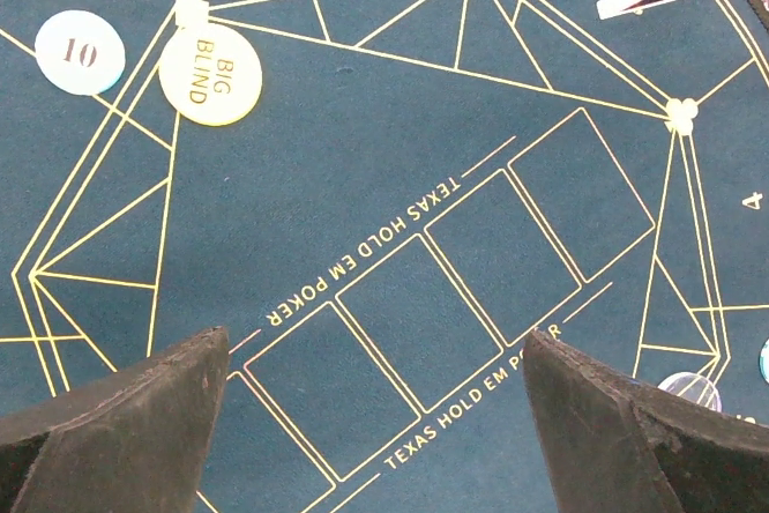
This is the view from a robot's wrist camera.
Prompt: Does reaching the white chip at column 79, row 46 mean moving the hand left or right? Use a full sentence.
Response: Aligning the TCP with the white chip at column 79, row 46 requires a shift to the left.

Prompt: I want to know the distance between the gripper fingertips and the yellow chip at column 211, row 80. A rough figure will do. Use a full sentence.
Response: The straight-line distance between the gripper tips and the yellow chip at column 211, row 80 is 18 centimetres.

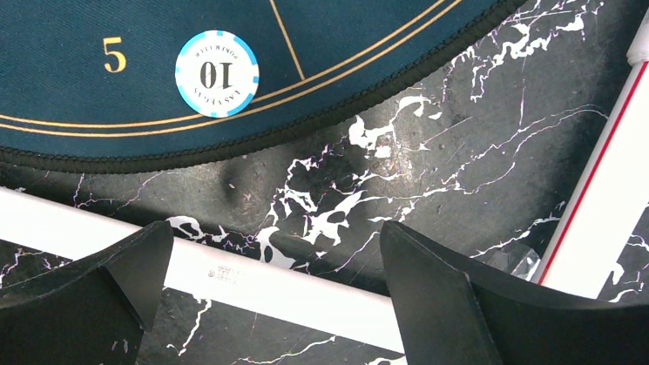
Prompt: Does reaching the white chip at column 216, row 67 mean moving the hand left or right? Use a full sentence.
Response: Aligning the TCP with the white chip at column 216, row 67 requires a shift to the left.

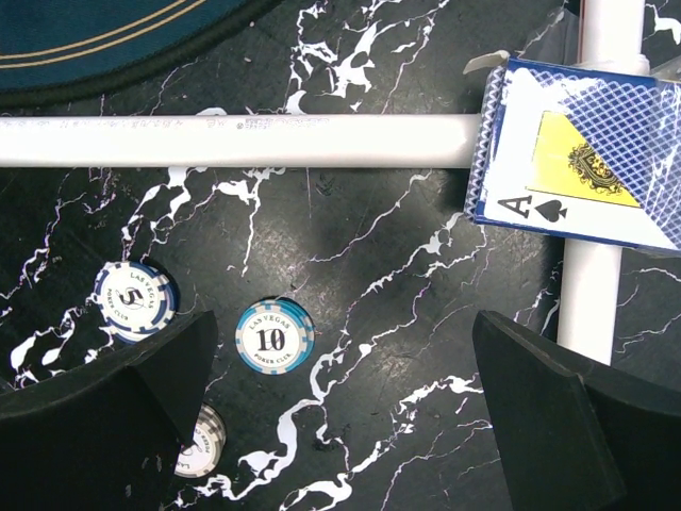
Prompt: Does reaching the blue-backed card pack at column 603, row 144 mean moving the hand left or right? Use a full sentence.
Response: Aligning the TCP with the blue-backed card pack at column 603, row 144 requires a shift to the right.

